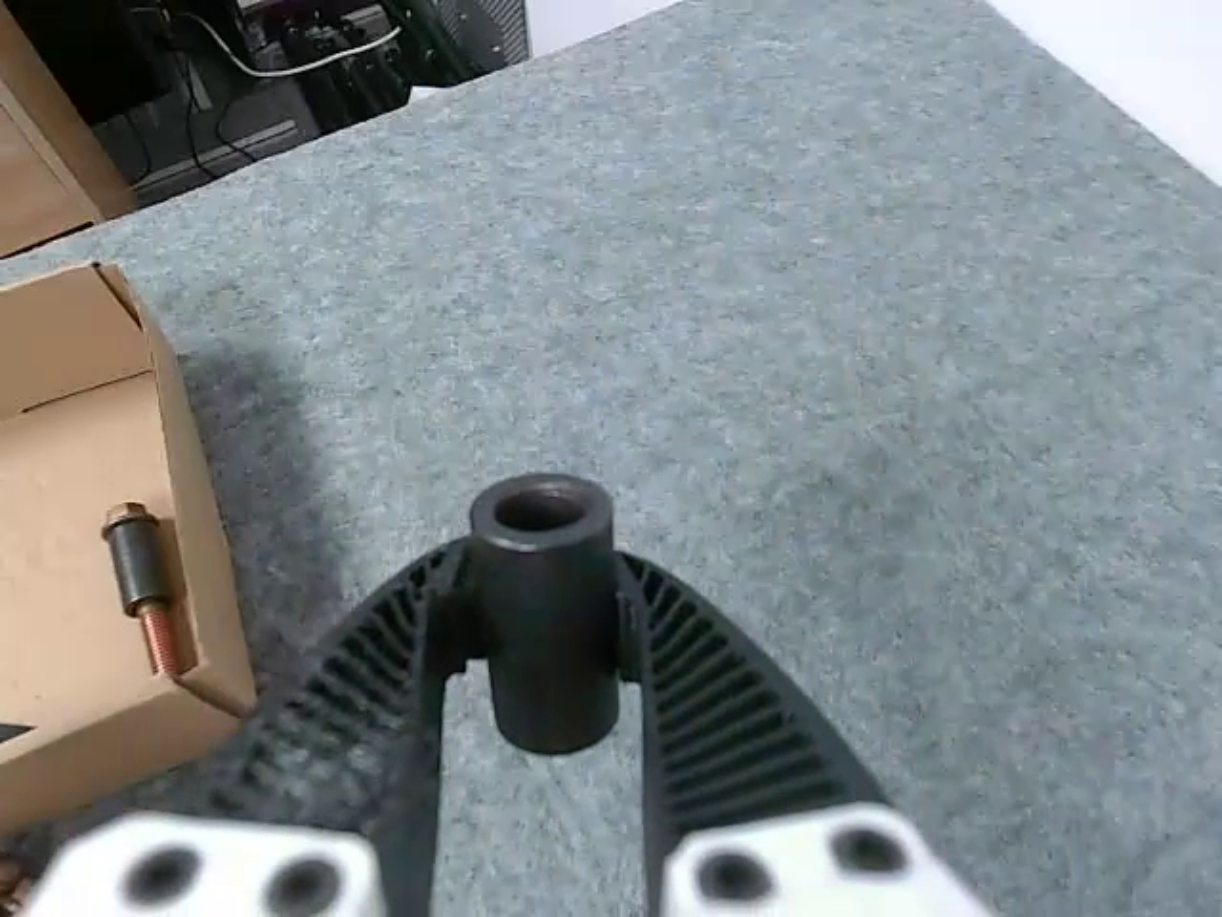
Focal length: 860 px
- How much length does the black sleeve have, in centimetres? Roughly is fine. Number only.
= 4
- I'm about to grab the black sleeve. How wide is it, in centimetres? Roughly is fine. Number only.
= 2
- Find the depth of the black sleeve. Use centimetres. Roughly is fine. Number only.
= 12
